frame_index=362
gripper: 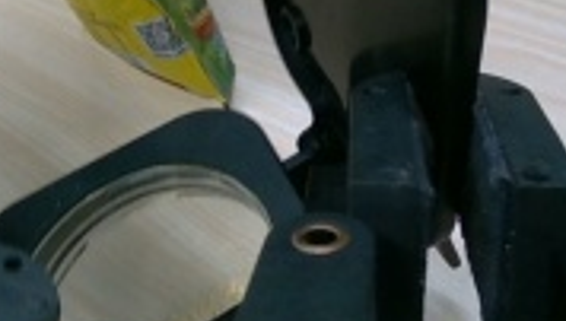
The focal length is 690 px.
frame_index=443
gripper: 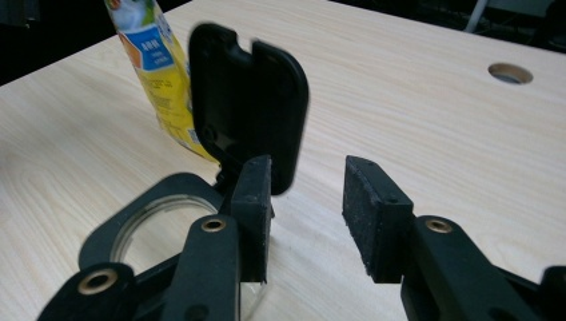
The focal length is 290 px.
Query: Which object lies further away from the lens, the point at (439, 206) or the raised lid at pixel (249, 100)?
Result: The point at (439, 206)
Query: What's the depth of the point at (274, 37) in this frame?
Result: 45.5 cm
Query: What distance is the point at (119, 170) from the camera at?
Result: 28.7 cm
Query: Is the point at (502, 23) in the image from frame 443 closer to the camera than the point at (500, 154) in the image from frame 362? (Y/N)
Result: N
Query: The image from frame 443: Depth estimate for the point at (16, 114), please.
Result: 35.5 cm
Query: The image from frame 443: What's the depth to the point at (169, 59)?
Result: 20.1 cm
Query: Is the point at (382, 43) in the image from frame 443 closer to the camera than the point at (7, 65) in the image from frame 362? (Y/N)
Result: N
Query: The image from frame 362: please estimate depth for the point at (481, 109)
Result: 9.1 cm
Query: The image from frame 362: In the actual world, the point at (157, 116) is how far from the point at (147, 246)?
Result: 6.0 cm
